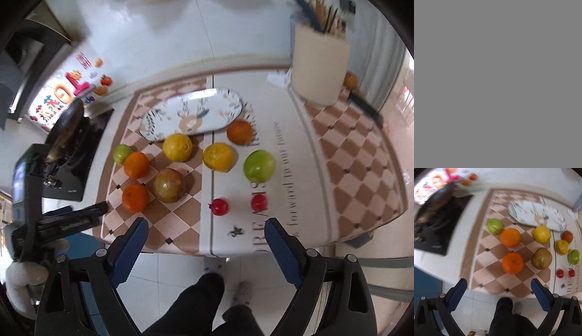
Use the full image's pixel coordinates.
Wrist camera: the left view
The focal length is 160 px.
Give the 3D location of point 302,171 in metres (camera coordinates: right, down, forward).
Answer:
(0.196, -0.007, 0.283)

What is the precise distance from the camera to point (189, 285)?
2.991 ft

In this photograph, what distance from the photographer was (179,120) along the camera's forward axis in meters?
0.41

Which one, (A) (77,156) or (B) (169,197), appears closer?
(B) (169,197)

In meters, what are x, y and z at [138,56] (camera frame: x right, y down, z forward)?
(-0.246, -0.431, 0.423)

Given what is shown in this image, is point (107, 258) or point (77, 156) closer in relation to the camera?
point (107, 258)

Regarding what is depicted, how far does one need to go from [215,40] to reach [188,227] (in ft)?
1.83

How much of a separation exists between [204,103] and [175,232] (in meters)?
0.34

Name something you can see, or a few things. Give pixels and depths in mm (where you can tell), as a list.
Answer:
- cream utensil holder (320, 70): 241 mm
- green apple (259, 162): 265 mm
- empty patterned oval plate (191, 116): 403 mm
- black pan (66, 126)

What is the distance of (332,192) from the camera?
0.813 feet

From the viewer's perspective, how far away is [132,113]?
500 millimetres

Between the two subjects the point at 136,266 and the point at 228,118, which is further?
the point at 136,266

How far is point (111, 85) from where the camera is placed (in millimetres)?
517

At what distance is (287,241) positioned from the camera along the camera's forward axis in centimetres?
7.7

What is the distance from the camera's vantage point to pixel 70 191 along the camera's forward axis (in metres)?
0.43

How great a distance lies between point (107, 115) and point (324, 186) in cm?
77.8

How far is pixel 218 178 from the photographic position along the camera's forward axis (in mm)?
321

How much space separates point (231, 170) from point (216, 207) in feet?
0.29
